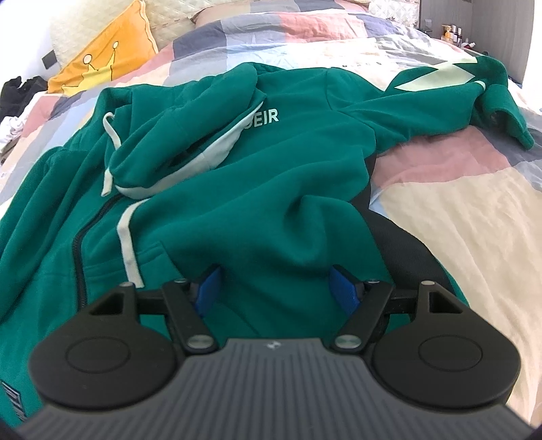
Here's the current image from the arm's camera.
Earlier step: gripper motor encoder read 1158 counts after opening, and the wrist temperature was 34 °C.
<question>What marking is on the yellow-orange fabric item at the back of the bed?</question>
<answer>a simple cartoon face</answer>
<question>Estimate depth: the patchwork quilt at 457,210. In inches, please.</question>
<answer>7.9</answer>
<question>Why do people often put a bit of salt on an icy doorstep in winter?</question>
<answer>to melt the ice</answer>
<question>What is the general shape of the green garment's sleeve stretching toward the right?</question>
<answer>long and narrow, bent at the end</answer>
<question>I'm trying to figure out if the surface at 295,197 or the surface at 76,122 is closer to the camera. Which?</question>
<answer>surface at 295,197</answer>
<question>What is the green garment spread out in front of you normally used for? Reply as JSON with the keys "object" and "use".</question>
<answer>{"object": "green jacket", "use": "worn on the upper body"}</answer>
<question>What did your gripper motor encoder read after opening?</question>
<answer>1158 counts</answer>
